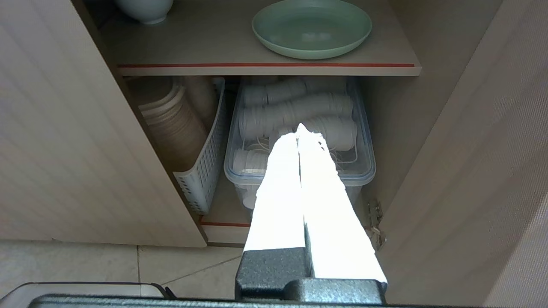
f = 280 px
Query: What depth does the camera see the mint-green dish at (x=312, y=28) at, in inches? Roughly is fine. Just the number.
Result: 20
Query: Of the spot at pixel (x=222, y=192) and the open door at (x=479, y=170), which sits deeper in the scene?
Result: spot at pixel (x=222, y=192)
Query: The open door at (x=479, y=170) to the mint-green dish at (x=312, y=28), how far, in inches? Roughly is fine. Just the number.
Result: 15
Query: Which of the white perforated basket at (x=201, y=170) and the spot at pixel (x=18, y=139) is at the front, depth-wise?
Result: spot at pixel (x=18, y=139)
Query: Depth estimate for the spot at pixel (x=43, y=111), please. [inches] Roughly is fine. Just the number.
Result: 14
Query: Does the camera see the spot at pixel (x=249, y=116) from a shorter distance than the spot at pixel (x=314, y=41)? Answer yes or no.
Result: no
